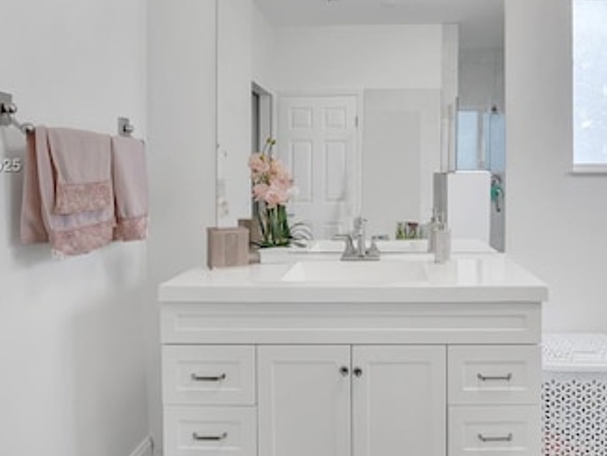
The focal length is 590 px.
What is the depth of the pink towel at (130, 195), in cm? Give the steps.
Edge pixels: (128, 136), (132, 241)
Physical size ≈ 33.4 cm
Size in the image = √((132 − 128)² + (241 − 136)²) = 105 px
Distance = focal length × physical size / size in the image = 590 × 33.4 / 105 = 187.7 cm
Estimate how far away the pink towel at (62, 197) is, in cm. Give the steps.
Edge pixels: (67, 128), (67, 255)
Physical size ≈ 33.7 cm
Size in the image = 255 − 128 = 127 px
Distance = focal length × physical size / size in the image = 590 × 33.7 / 127 = 156.6 cm
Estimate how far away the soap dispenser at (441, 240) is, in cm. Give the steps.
Edge pixels: (438, 213), (438, 263)
Physical size ≈ 17.7 cm
Size in the image = 263 − 213 = 50 px
Distance = focal length × physical size / size in the image = 590 × 17.7 / 50 = 208.9 cm
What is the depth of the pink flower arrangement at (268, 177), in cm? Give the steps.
Edge pixels: (268, 139), (275, 207)
Physical size ≈ 26.0 cm
Size in the image = √((275 − 268)² + (207 − 139)²) = 68 px
Distance = focal length × physical size / size in the image = 590 × 26.0 / 68 = 225.6 cm
